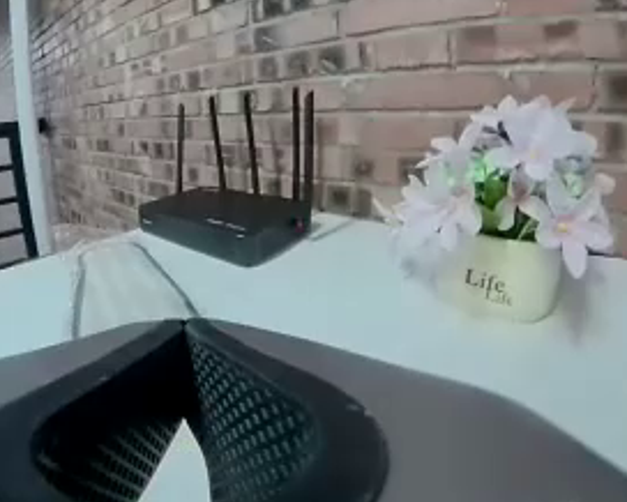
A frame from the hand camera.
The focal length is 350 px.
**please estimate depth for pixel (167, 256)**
Roughly 46.4 centimeters.

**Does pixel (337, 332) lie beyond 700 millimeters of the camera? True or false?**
false

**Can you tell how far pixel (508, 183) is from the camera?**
28.9 centimeters, roughly.

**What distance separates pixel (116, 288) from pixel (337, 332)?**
They're about 24.9 centimeters apart.

